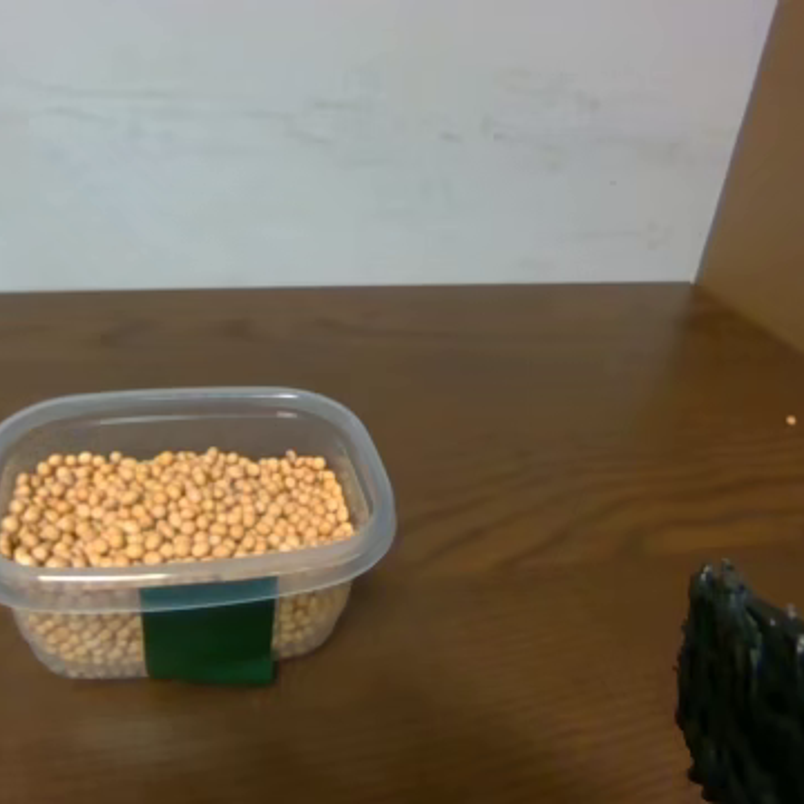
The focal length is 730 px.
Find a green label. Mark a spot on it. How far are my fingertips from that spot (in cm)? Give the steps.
Where the fingertips would meet: at (306, 664), depth ≈ 9.5 cm
Green label: at (208, 639), depth ≈ 25.9 cm
Ahead = object depth - fingertip depth = 25.9 - 9.5 = 16.4 cm
Right of the fingertips ≈ -3.5 cm
Down from the fingertips ≈ 5.2 cm
Straight-line distance = √(ahead² + right² + down²) = √(16.4² + (-3.5)² + 5.2²) = 17.6 cm
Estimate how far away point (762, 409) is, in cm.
48.6
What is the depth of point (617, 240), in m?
0.660
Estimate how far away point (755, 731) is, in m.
0.083
